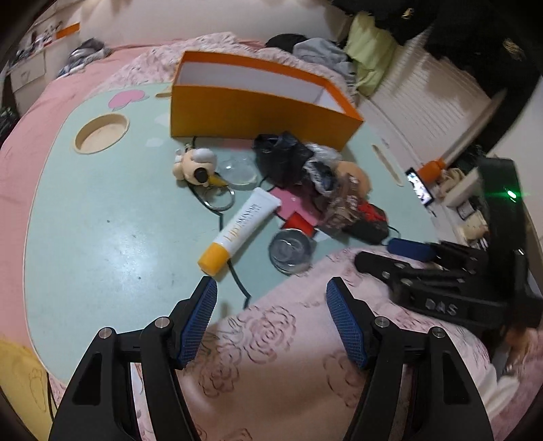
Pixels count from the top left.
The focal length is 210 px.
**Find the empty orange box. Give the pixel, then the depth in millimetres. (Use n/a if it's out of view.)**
258,111, 201 mm

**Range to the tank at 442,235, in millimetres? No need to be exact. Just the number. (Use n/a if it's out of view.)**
n/a

